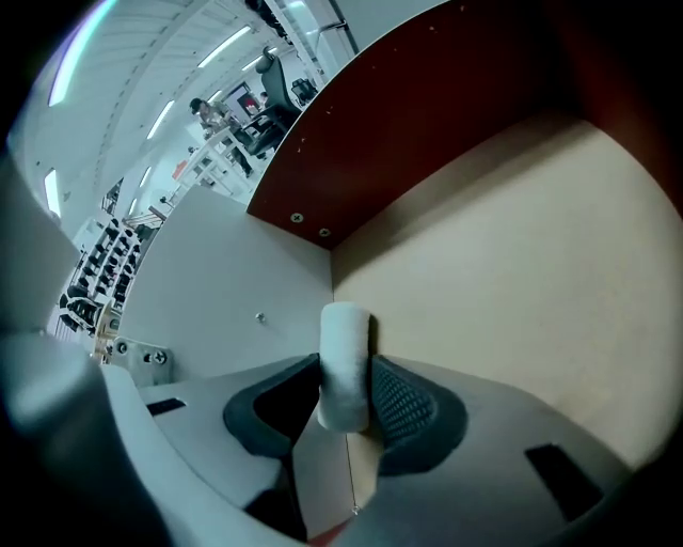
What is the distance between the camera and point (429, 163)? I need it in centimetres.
Around 9.8 centimetres.

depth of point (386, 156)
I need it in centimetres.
Roughly 9.5 centimetres from the viewpoint.

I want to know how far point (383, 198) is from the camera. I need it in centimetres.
12.5 centimetres from the camera.

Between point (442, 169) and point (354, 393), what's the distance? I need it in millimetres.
It's about 172 millimetres.

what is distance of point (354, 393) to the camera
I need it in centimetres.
Close to 8.9 centimetres.

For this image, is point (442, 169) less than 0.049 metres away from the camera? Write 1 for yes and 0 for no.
0

